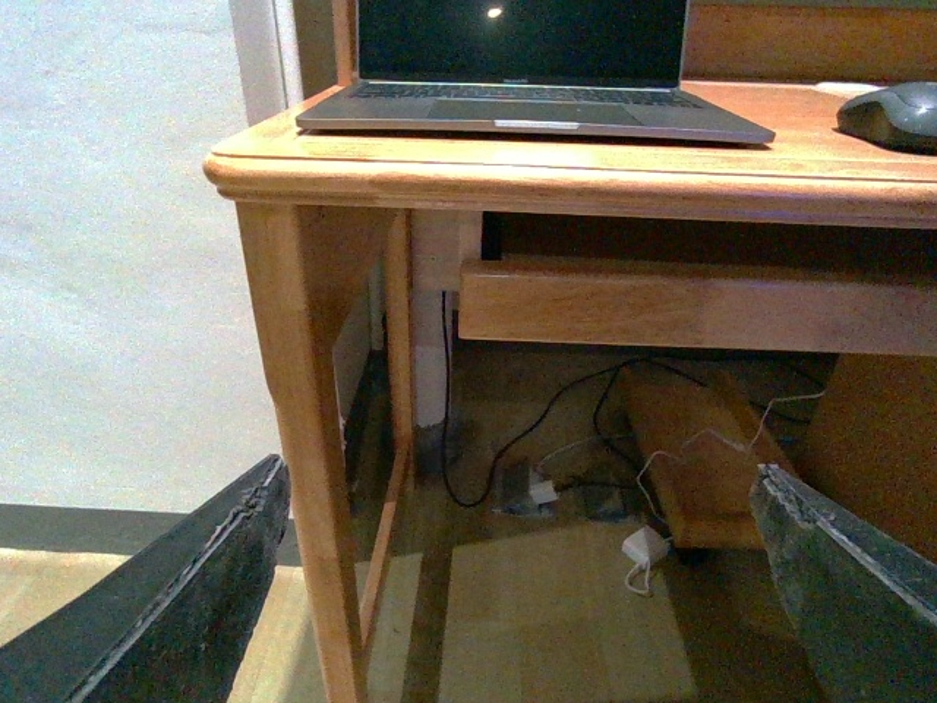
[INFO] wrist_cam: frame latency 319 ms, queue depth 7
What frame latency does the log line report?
The log line reports a frame latency of 319 ms.
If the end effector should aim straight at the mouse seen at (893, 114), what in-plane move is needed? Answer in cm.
right 26.4 centimeters, up 2.0 centimeters
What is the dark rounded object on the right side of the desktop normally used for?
Moving a computer's pointer and clicking
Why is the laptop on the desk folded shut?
The laptop isn't folded shut; it is open.
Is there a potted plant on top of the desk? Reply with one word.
No
